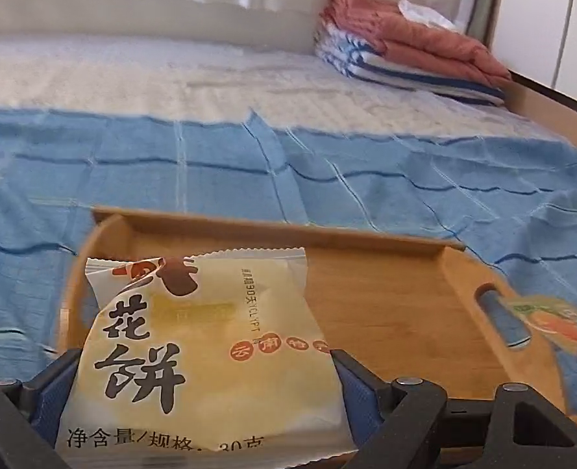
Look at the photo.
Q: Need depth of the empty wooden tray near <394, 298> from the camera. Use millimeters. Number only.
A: 415
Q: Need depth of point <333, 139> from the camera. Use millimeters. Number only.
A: 814
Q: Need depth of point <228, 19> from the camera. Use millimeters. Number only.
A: 1505
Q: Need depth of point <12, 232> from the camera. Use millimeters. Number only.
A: 376
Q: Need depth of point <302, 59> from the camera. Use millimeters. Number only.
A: 1501
